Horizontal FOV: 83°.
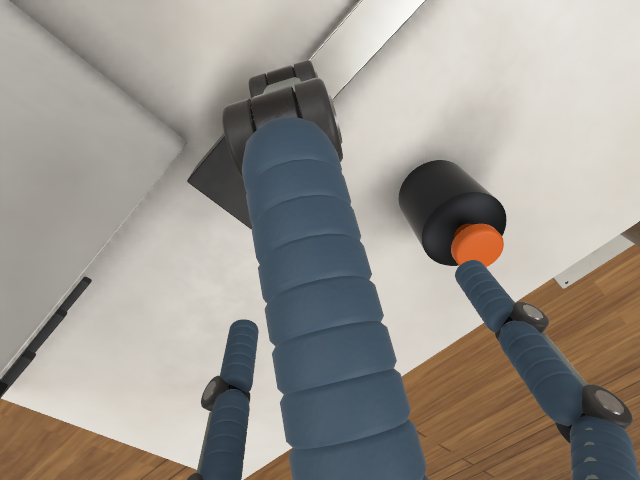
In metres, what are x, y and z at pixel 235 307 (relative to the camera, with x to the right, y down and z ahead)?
(-0.126, 0.101, 0.536)

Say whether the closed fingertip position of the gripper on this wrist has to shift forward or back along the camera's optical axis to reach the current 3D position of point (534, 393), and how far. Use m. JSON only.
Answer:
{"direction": "back", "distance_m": 0.046}

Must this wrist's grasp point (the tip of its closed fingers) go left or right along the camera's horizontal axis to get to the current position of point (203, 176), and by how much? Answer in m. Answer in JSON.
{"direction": "left", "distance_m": 0.119}

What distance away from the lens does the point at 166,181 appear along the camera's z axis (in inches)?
16.80

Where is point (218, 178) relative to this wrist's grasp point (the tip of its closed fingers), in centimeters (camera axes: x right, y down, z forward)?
(-10.6, -6.2, 16.8)

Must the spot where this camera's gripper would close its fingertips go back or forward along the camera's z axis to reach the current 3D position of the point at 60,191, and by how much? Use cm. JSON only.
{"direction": "forward", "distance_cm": 4.8}

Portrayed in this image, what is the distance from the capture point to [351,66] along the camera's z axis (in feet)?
1.189

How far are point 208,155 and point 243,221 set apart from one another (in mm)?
74

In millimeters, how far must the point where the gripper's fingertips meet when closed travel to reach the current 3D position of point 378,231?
317

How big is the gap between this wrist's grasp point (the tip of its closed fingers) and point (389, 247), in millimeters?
336

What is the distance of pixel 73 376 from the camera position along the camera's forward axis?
1.929 feet

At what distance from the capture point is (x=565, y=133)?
43.1 centimetres

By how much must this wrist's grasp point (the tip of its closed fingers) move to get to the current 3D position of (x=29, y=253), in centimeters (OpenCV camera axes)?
(-15.6, 0.4, 0.7)

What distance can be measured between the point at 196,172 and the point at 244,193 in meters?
0.048

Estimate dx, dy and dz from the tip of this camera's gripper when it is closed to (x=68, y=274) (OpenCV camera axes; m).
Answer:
(-0.142, 0.015, 0.015)

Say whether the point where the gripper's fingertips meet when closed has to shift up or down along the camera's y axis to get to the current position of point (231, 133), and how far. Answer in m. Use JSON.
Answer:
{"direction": "up", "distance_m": 0.020}

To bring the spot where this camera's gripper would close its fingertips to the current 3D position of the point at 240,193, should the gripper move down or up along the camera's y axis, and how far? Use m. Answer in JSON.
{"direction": "up", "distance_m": 0.049}

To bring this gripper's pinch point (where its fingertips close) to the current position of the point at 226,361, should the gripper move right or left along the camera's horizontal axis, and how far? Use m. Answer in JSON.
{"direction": "left", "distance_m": 0.053}

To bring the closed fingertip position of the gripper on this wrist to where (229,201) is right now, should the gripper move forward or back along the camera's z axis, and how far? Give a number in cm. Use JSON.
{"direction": "forward", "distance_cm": 18.1}

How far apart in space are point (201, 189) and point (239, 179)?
0.038 meters
